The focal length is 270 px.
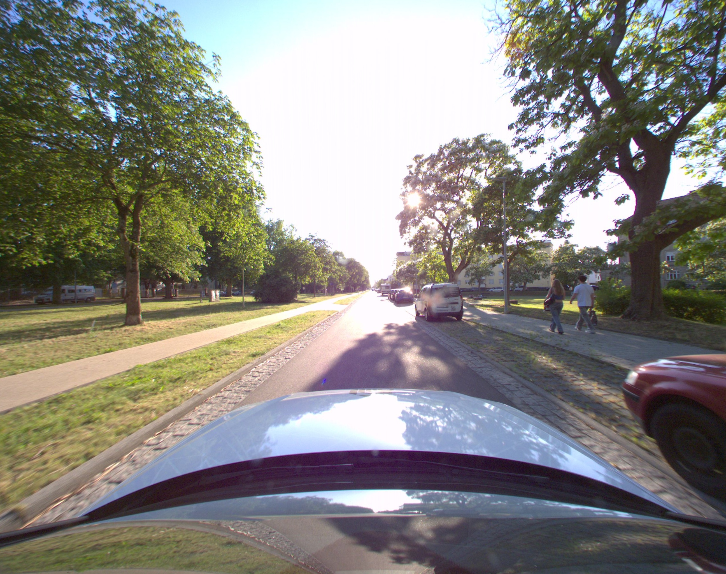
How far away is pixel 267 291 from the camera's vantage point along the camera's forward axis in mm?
25765

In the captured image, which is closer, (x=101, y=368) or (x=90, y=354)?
(x=101, y=368)

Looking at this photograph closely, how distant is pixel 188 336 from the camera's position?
8.44 meters

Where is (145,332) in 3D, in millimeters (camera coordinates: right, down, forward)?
(-6950, 1462, 8480)

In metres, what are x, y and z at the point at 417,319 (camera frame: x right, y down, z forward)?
(2.58, 1.73, 14.10)

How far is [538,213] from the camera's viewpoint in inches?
387

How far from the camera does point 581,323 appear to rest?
8374 millimetres

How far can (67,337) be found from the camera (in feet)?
23.8

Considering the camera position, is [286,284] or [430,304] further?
[286,284]

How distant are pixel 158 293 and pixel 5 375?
79.3 m

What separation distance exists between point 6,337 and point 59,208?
4.85m

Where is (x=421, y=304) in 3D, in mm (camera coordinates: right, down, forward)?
(2772, 954, 14038)

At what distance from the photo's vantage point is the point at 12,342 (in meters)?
6.72

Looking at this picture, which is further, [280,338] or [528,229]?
[528,229]

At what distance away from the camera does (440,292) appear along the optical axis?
41.0ft

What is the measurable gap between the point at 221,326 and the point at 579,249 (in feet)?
233

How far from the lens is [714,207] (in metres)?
6.85

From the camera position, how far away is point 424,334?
9.19 meters

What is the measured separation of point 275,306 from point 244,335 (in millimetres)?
13181

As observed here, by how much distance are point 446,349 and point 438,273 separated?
1374 inches

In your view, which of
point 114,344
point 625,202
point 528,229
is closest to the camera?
point 114,344

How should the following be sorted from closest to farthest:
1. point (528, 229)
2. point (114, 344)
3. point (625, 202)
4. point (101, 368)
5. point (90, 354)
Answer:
point (101, 368) < point (90, 354) < point (114, 344) < point (625, 202) < point (528, 229)

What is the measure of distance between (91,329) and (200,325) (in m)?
3.01
